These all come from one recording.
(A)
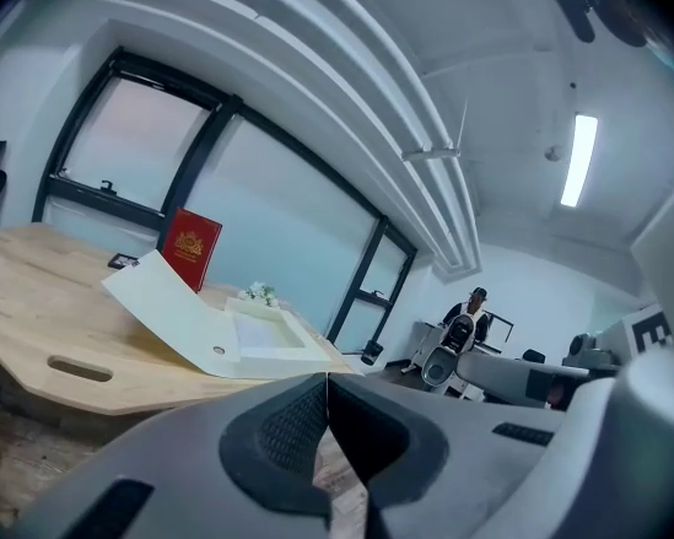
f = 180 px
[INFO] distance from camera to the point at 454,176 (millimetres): 1180
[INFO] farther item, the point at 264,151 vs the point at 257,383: point at 264,151
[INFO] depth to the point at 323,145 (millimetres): 1193
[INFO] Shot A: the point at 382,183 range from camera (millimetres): 1455
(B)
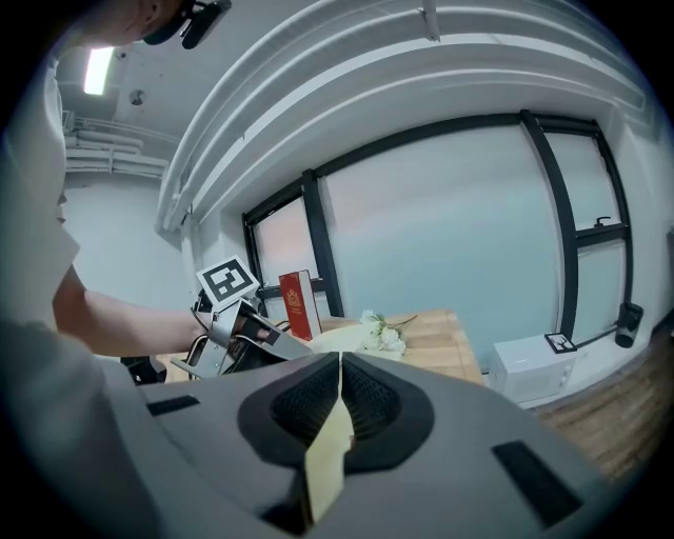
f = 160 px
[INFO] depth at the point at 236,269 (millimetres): 194
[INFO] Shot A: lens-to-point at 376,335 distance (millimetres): 2571
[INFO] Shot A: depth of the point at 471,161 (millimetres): 2247
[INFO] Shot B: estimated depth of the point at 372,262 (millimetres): 1069
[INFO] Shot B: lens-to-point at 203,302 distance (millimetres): 200
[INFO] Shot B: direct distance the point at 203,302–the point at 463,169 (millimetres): 1296
